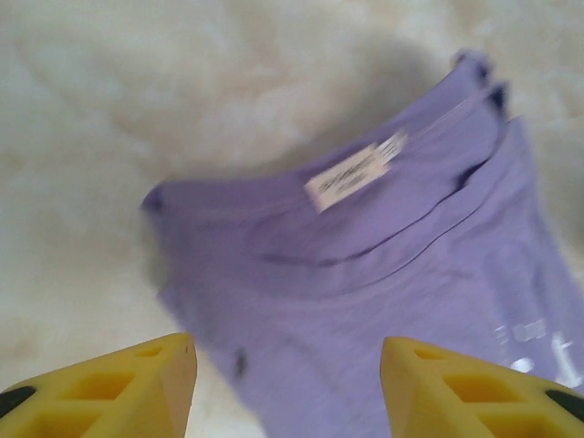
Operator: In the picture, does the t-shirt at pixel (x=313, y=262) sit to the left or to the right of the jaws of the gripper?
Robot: right
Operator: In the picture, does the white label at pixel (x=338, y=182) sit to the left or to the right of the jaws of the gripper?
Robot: right
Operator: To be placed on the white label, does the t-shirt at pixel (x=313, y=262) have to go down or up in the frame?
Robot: up
